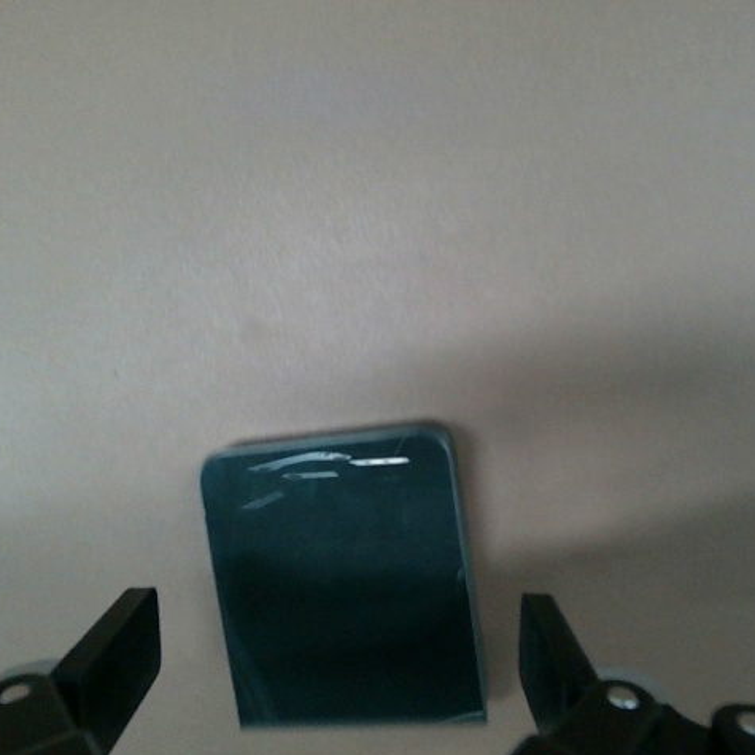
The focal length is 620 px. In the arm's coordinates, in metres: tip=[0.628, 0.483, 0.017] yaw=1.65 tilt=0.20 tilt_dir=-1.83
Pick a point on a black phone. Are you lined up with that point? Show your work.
Black phone: at (342, 574)
Where the gripper would land: (351, 596)
Error right in the picture ~ -0.003 m
Error up in the picture ~ 0.005 m
Picture right, in the arm's axes = (cos(yaw), sin(yaw)) = (cos(1.65), sin(1.65)) = (-0.079, 0.997)
Picture up, in the arm's axes = (-sin(yaw), cos(yaw)) = (-0.997, -0.079)
Move = error right * picture right + error up * picture up = -0.003 * (-0.079, 0.997) + 0.005 * (-0.997, -0.079) = (-0.005, -0.003) m
Target = tip + move = (0.628, 0.483) + (-0.005, -0.003) = (0.623, 0.480) m
Distance to move = sqrt((-0.005)**2 + (-0.003)**2) = 0.006 m
Lined up (within 0.02 m)? 0.006 < 0.02, so yes
